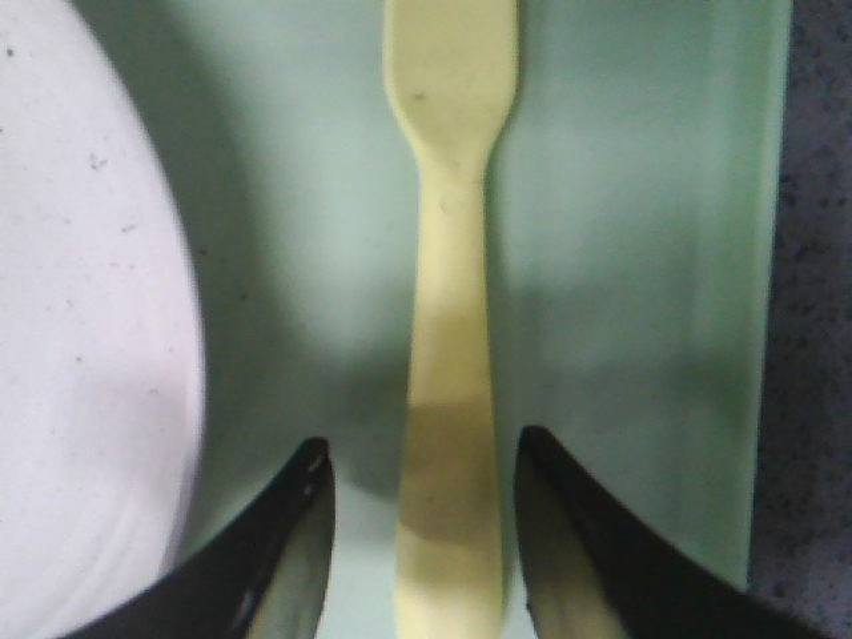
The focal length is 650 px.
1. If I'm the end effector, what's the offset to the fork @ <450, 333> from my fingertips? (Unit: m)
right by 0.002 meters; up by 0.022 meters; forward by 0.017 meters
